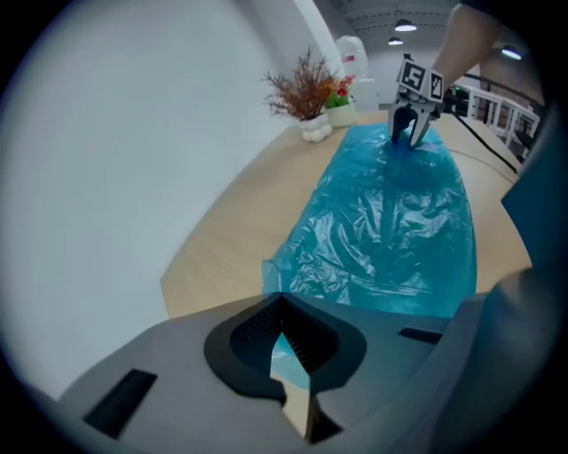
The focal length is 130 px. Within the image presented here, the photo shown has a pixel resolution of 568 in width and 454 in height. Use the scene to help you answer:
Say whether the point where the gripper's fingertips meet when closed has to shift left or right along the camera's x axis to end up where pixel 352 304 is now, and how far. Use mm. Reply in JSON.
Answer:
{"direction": "right", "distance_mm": 78}

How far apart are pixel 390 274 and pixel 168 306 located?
506mm

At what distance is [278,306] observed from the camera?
0.094 m

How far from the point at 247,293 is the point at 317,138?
48.9 cm

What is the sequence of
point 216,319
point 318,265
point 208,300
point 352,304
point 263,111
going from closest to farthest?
1. point 216,319
2. point 352,304
3. point 318,265
4. point 208,300
5. point 263,111

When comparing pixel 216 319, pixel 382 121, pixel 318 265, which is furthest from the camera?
pixel 382 121

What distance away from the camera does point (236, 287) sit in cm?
22.6

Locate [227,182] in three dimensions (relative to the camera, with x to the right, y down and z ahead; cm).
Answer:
(-23.9, -19.2, 54.4)

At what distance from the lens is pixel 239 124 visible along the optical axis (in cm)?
51.5

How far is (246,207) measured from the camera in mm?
367

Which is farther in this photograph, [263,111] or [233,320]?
[263,111]

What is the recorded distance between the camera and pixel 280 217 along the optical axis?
28.1 centimetres

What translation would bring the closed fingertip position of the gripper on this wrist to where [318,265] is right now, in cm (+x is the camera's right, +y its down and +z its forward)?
(4.1, 0.1, 6.9)

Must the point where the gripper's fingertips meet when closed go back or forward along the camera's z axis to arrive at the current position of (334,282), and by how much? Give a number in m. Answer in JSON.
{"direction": "forward", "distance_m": 0.049}

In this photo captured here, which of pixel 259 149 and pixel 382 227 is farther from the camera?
pixel 259 149

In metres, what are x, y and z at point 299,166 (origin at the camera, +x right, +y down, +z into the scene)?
(0.049, -0.177, 0.373)

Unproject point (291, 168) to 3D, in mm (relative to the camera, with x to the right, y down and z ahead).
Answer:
(26, -172, 383)

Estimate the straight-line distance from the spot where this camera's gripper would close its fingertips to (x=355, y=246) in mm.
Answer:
113

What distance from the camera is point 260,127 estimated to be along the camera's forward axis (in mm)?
586

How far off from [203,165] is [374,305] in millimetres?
632

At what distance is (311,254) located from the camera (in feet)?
0.629

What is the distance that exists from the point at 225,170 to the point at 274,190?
1.047 ft

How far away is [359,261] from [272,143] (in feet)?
2.282

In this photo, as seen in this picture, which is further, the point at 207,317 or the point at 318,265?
the point at 318,265

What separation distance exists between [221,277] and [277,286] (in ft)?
0.445

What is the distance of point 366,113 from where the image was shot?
0.423 metres

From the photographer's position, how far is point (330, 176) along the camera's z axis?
0.277 m
